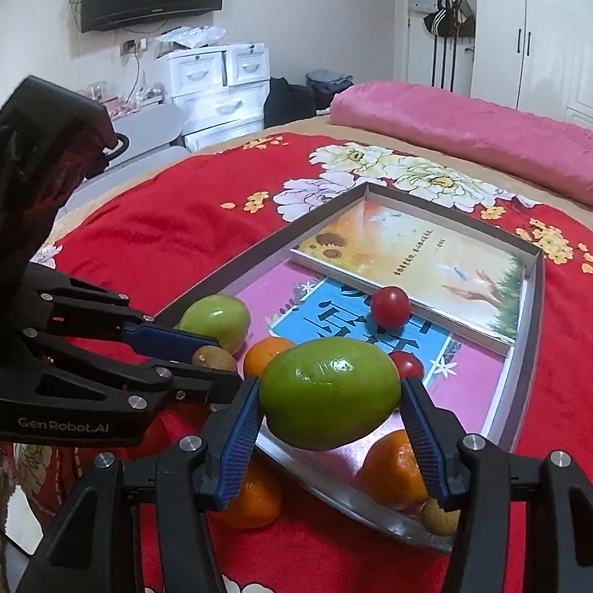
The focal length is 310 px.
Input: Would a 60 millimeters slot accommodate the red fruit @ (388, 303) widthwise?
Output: yep
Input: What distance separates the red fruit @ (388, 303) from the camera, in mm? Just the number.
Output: 211
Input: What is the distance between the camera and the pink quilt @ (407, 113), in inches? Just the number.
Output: 25
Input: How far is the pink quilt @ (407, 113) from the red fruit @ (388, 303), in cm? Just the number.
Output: 64
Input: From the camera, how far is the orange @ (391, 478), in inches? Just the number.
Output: 5
